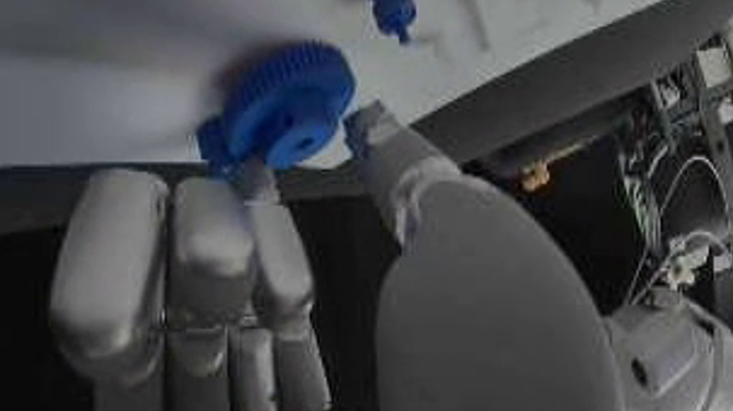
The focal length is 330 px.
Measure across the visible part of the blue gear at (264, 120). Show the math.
Real size ~ 7.5 cm
Edges: (201, 158), (351, 68)
Apparent size = sqrt((351 - 201)**2 + (158 - 68)**2) = 175 px
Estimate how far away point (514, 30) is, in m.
0.139
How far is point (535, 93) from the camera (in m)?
0.301
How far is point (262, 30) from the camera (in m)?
0.103
